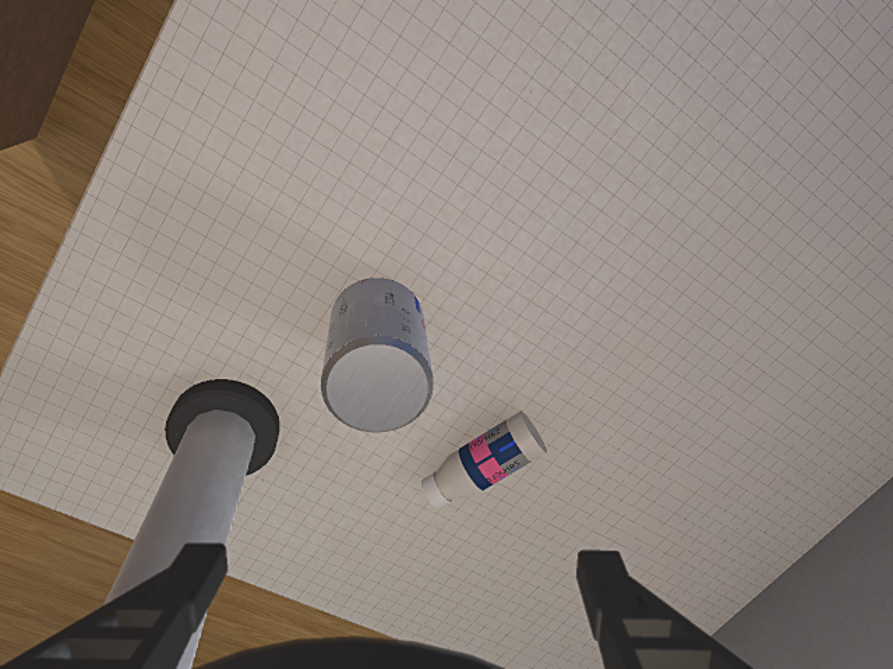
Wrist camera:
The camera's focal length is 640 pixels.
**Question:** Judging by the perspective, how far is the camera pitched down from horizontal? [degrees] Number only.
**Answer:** 63

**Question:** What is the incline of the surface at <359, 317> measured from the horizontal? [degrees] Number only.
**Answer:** 90

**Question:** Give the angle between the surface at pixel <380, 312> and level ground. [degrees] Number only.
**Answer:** 90

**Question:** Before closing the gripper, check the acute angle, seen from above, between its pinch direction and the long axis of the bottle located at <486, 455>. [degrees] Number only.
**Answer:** 35

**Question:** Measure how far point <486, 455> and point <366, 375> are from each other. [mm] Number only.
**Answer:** 174

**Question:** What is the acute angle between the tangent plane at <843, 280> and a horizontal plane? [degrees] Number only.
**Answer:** 0

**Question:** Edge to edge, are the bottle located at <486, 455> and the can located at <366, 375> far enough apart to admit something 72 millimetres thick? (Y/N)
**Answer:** Y

